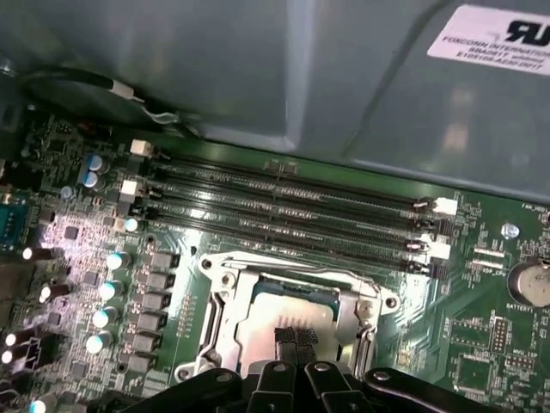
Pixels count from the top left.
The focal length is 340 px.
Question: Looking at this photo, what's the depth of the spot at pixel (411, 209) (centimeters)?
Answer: 16.8 cm from the camera.

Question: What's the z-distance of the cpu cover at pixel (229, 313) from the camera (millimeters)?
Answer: It's 165 mm away.

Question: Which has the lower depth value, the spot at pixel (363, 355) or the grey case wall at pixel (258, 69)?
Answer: The grey case wall at pixel (258, 69) is the nearer one.

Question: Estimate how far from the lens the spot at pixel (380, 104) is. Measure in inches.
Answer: 4.1 in or so.

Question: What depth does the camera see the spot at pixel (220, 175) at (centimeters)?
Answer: 17.6 cm.

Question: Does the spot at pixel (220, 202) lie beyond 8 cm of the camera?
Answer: Yes

